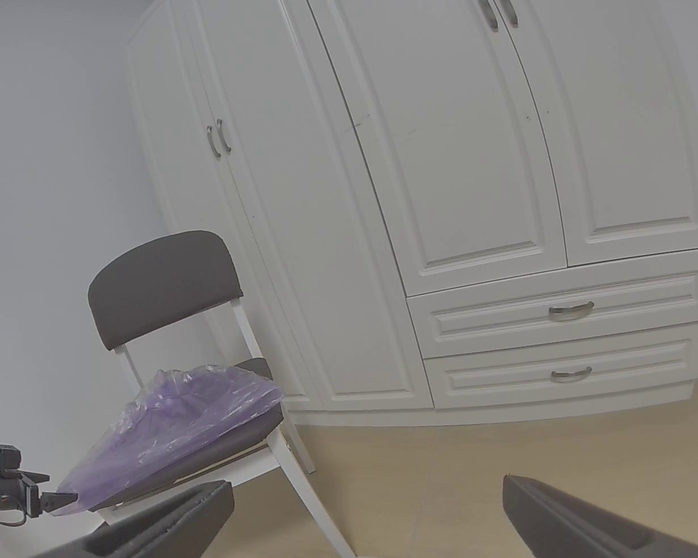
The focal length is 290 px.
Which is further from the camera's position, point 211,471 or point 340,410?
point 340,410

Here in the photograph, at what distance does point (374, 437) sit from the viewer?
88.5cm

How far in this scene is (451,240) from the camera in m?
0.674

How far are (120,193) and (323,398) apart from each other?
1076 mm

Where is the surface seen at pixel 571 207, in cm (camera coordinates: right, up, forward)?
(47.6, 17.5, 54.5)

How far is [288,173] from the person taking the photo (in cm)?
79.0

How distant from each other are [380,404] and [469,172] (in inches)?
28.19

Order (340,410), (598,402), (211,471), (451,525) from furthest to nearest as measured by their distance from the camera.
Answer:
1. (340,410)
2. (598,402)
3. (451,525)
4. (211,471)

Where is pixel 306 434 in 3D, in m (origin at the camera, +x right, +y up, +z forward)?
(-0.170, -0.585, 1.018)

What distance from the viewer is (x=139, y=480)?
0.300m

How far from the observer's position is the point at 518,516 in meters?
0.063

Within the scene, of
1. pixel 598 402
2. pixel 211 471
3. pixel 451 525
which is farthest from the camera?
pixel 598 402

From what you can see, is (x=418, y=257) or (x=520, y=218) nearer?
(x=520, y=218)

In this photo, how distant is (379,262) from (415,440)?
1.826ft

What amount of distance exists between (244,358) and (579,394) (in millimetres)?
1127

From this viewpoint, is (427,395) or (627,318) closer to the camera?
(627,318)

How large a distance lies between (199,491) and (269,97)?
0.897 metres

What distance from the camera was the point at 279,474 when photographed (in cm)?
82.9

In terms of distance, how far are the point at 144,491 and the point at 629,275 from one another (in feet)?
3.360

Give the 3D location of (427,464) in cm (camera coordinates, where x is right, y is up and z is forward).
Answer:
(22.0, -50.7, 69.5)

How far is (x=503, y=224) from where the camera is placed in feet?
2.027

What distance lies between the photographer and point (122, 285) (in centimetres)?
62.4

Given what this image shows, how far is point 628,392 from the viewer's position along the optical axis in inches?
21.94
